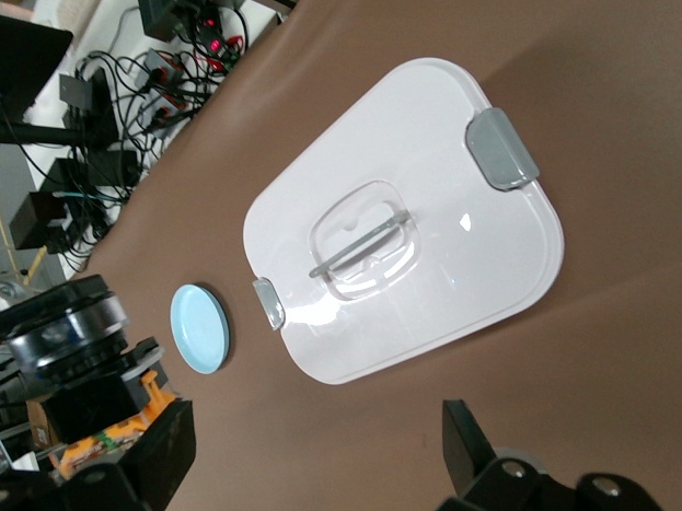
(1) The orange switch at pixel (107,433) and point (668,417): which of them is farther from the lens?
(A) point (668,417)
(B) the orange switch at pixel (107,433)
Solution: A
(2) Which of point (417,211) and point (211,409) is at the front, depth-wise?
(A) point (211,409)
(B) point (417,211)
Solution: B
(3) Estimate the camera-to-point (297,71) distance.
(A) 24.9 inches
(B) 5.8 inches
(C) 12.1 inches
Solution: A
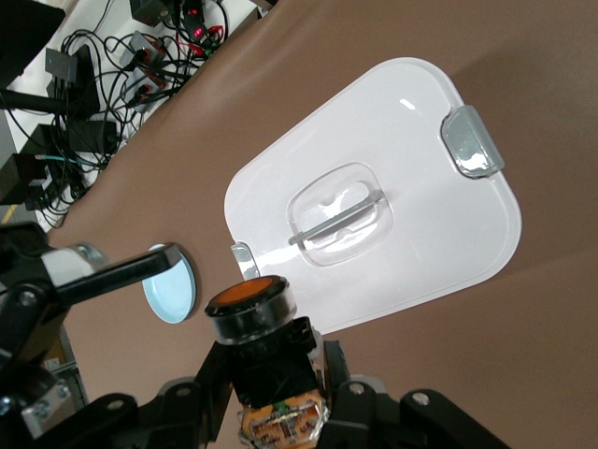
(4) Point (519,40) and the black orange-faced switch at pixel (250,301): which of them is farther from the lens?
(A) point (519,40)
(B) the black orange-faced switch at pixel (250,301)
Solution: A
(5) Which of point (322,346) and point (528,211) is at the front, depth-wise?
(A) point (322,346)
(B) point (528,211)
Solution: A
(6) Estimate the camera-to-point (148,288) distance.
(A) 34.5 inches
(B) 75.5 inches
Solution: A
